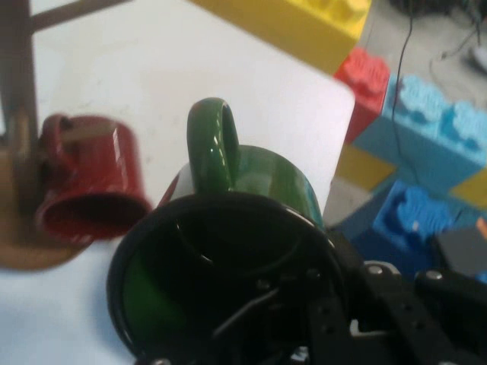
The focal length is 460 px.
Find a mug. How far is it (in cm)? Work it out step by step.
Position in the image: (95, 201)
Edge pixels: (92, 241), (97, 116)
Size in the image = √((97 - 92)² + (241 - 116)²) = 125 px
True size ≈ 12.1 cm
Distance from the camera = focal length · true size / size in the image = 460 · 12.1 / 125 = 44.5 cm
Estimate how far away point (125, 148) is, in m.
0.427
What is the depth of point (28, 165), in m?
0.382
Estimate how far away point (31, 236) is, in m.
0.460
